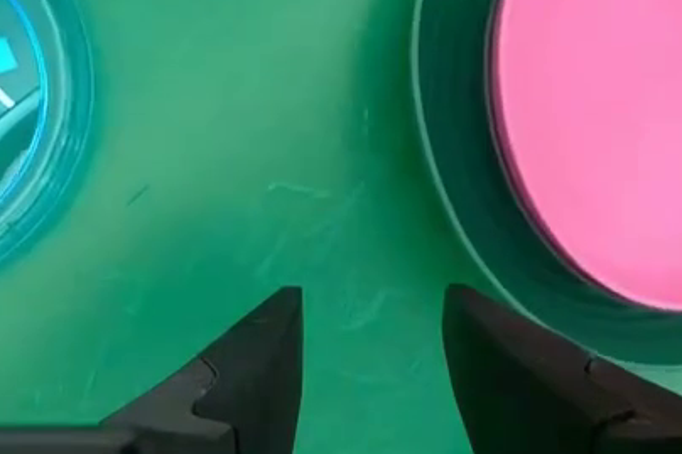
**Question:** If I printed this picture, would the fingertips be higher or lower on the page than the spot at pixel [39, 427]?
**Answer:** higher

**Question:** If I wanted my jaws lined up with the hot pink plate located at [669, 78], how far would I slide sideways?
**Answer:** 16.2 cm to the right

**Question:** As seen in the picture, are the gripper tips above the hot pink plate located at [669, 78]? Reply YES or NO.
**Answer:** NO

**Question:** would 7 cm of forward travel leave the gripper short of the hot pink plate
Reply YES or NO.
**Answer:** YES

